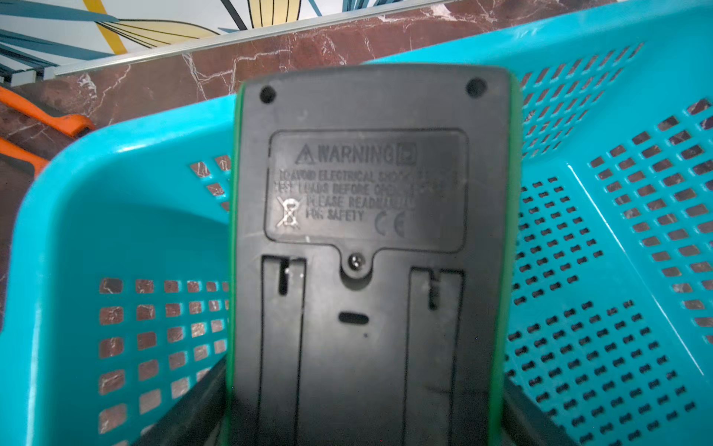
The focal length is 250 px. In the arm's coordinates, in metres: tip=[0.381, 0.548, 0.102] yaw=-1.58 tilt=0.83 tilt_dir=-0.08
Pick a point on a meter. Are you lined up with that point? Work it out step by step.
Meter: at (366, 231)
Spot straight below the gripper: (352, 362)
Offset right in the image ~ 0.000 m
Offset up in the image ~ 0.034 m
Image right, in the arm's axes = (cos(yaw), sin(yaw)) = (cos(-1.58), sin(-1.58)) = (-0.009, -1.000)
Image up, in the arm's axes = (-sin(yaw), cos(yaw)) = (1.000, -0.009)
Move = offset right * image right + offset up * image up = 0.000 * (-0.009, -1.000) + 0.034 * (1.000, -0.009) = (0.034, 0.000) m
Goal = tip + move = (0.381, 0.548) + (0.034, 0.000) = (0.415, 0.548) m
Distance to move = sqrt(0.034**2 + 0.000**2) = 0.034 m
Lined up (within 0.02 m)? 0.034 >= 0.02, so no
